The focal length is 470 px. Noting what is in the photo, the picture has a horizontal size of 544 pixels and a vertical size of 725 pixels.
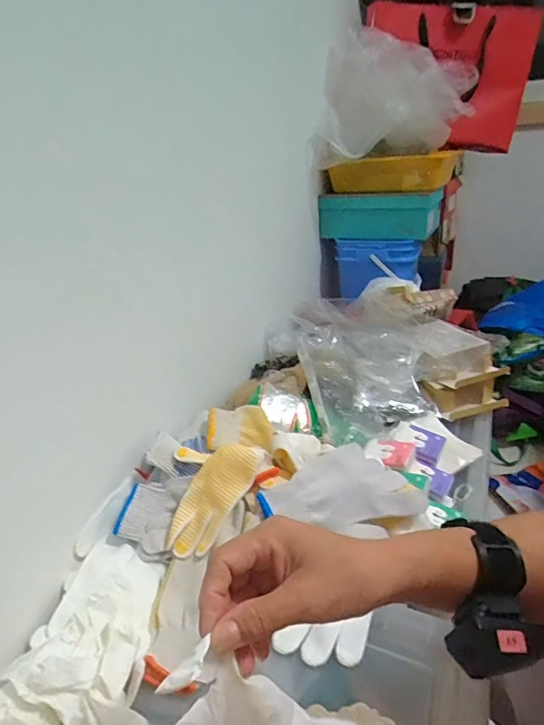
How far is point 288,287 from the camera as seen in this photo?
4.754ft

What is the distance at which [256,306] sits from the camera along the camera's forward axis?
1454 mm

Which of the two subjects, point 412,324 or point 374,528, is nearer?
point 374,528

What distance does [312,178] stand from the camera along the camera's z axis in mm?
1324

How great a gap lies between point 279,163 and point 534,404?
1.01 meters

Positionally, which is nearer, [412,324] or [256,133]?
[412,324]

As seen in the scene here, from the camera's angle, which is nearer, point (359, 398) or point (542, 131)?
point (359, 398)

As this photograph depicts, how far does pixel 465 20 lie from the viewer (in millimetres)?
1426

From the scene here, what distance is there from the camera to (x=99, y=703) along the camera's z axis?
461mm

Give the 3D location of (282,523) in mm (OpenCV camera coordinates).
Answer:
(7, 104, 305)

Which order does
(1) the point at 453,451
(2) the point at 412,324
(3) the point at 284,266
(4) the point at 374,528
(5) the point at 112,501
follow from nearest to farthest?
(4) the point at 374,528 → (5) the point at 112,501 → (1) the point at 453,451 → (2) the point at 412,324 → (3) the point at 284,266

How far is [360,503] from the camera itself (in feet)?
1.96

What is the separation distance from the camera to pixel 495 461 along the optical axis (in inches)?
54.25

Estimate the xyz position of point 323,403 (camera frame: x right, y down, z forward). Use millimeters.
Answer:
(88, 70, 808)

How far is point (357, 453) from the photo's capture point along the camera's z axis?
2.183 ft

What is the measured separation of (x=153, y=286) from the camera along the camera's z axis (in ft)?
4.60

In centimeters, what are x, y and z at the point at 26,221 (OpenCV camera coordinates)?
(-64.3, -36.9, 123.5)

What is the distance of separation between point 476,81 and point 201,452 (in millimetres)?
1166

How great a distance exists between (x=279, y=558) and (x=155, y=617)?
34.6 centimetres

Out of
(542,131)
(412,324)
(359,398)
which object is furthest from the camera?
(542,131)

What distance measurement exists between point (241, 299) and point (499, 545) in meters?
1.19

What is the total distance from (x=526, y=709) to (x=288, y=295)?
1.17 metres

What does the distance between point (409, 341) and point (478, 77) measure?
782mm
